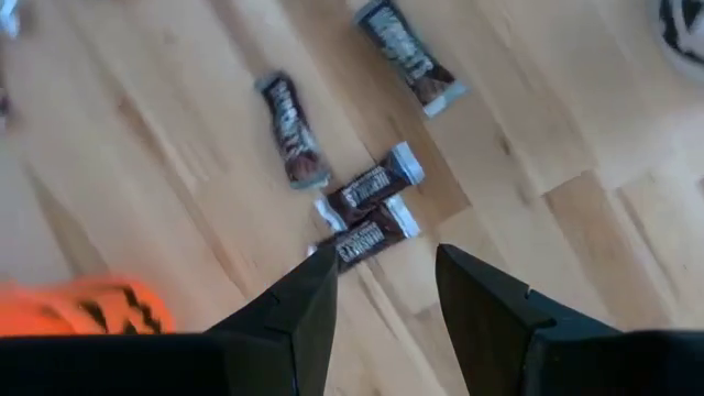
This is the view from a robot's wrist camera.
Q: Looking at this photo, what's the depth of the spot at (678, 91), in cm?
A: ~23.5 cm
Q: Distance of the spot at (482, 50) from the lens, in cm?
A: ~24.3 cm
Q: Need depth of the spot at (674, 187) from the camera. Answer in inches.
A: ~9.5 in
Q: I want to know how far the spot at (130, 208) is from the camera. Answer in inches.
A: ~10.9 in
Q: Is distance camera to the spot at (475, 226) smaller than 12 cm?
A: no
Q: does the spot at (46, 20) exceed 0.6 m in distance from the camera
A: no
